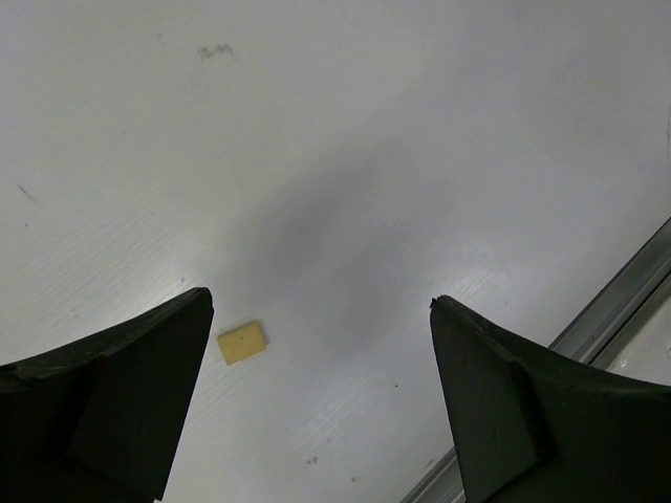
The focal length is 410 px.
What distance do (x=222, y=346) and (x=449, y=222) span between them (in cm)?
21.7

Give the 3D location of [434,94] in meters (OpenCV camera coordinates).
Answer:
(0.088, -0.142, 0.363)

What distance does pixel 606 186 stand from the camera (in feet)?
1.321

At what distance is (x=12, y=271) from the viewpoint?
290 millimetres

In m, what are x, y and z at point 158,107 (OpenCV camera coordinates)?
(-0.135, -0.113, 0.313)

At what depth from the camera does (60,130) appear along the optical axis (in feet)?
0.977

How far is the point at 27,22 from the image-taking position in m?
0.294

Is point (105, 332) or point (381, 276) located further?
point (381, 276)

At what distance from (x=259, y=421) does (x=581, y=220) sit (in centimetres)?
34.9

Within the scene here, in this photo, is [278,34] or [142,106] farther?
[278,34]

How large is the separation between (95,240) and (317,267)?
0.167 m

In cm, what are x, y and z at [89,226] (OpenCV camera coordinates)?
(-18.1, -2.1, 30.1)

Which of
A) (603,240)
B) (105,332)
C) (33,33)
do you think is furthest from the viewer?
(603,240)

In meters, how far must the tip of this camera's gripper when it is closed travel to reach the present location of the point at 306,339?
0.194

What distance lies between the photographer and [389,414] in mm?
350

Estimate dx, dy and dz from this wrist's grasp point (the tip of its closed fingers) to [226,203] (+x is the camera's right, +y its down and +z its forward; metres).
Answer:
(-0.079, -0.057, 0.174)

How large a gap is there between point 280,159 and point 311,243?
72mm

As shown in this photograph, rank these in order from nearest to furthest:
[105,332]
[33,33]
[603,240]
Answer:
[105,332]
[33,33]
[603,240]

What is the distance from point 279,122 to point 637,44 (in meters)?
0.376

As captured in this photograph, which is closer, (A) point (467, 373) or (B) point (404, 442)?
(A) point (467, 373)

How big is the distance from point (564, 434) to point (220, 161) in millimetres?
306

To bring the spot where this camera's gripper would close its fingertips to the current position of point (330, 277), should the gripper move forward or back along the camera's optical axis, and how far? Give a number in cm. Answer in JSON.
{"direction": "forward", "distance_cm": 19.1}

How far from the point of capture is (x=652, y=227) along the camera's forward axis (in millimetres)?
415

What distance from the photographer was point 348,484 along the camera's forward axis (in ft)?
1.121

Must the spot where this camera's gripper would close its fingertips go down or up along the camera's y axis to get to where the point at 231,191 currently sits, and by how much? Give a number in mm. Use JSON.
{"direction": "up", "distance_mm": 67}

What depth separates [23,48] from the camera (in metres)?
0.293

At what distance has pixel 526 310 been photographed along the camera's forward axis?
0.381 m
